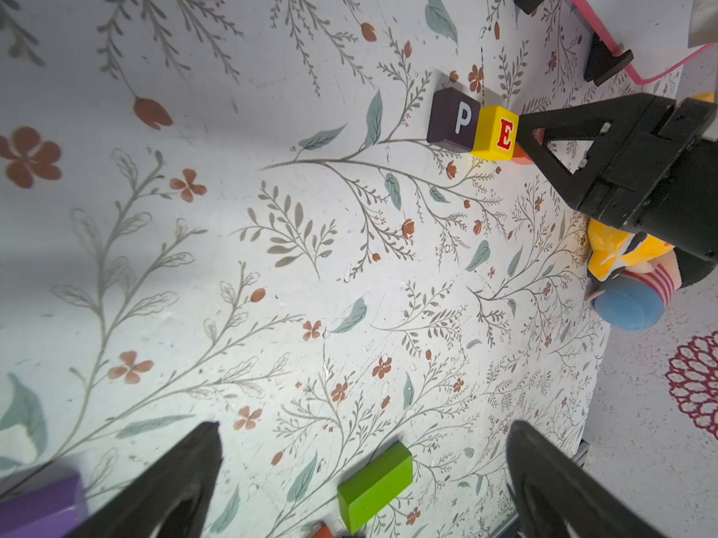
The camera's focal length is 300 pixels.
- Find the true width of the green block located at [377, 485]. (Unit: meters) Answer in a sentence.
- I'd put it at 0.035 m.
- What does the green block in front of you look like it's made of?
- It looks like painted wood or plastic.
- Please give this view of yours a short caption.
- Lettered cubes and colourful blocks on a floral-patterned surface beside a black robotic gripper.
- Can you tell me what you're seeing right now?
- I see a white surface printed with leafy stems and orange-red flowers, holding a green block, a purple block and small cubes lettered P and E, with a black gripper and some colourful toy-like items off to the right.
